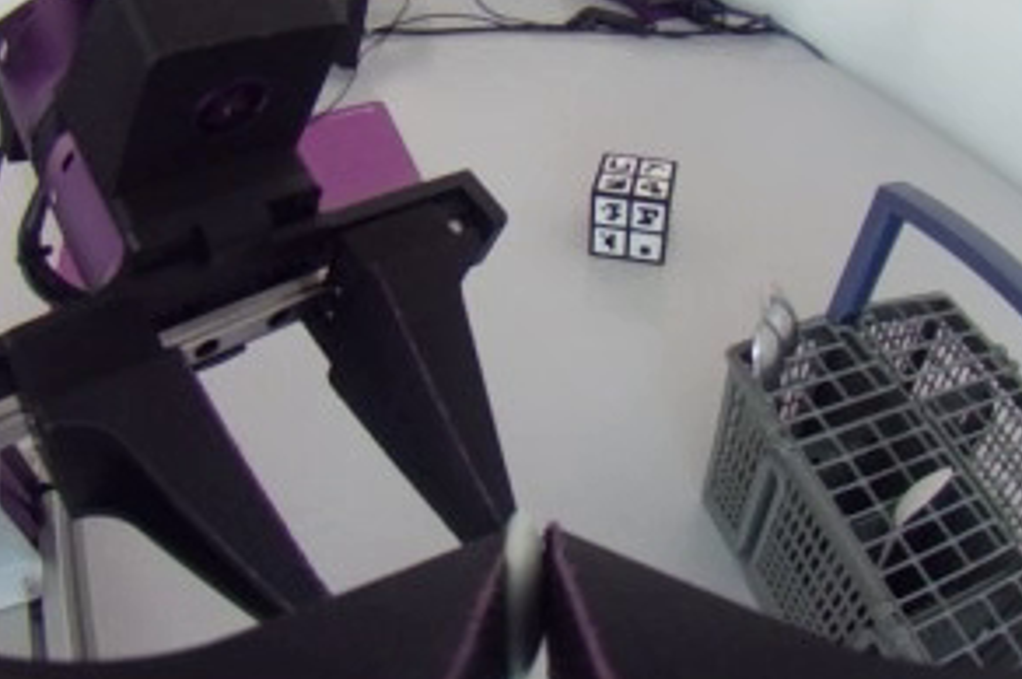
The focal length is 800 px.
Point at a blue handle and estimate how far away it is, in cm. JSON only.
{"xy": [901, 208], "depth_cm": 32.1}
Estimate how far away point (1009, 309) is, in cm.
57.6
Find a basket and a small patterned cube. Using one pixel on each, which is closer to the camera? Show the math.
Basket: pixel (1016, 575), depth ≈ 27.8 cm
Small patterned cube: pixel (628, 208), depth ≈ 59.2 cm
Depths: 27.8 < 59.2
Closer: basket
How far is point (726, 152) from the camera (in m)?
0.750
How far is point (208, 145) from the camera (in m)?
0.158
